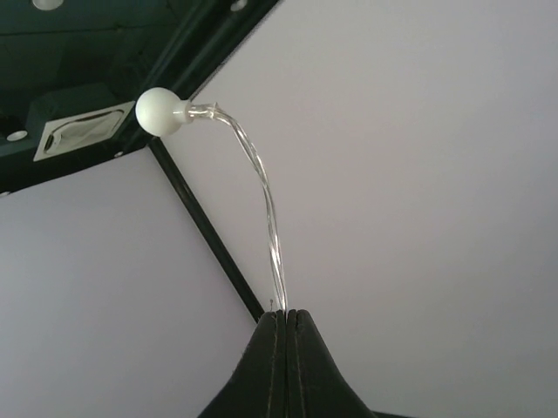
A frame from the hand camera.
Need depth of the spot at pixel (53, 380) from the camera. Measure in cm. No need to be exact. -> 68 cm
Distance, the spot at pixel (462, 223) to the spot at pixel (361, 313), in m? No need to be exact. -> 0.33 m
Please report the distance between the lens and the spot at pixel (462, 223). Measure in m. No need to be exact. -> 0.55 m
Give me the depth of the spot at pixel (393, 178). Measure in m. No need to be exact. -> 0.59 m
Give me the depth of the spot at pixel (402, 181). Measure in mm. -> 582 mm
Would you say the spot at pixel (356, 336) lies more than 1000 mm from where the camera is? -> Nope
